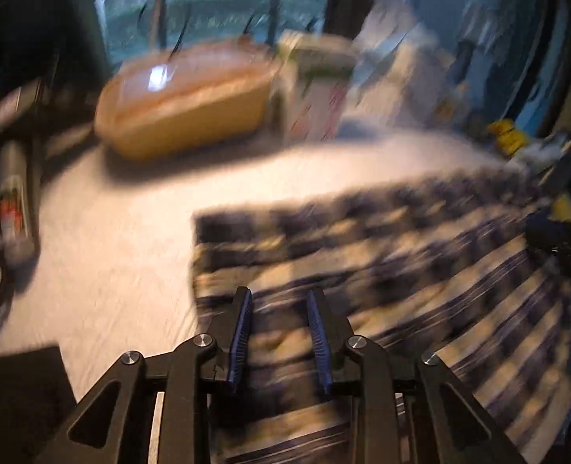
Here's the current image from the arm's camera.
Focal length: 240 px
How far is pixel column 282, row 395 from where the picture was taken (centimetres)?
~9.8 cm
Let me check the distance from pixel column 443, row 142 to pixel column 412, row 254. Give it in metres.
~0.274 m
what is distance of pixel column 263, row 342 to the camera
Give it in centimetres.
~11.5 cm
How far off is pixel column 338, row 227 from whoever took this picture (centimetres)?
~16.2 cm
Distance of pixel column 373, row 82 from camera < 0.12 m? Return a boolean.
false
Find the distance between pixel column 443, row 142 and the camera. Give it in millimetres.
~307 mm
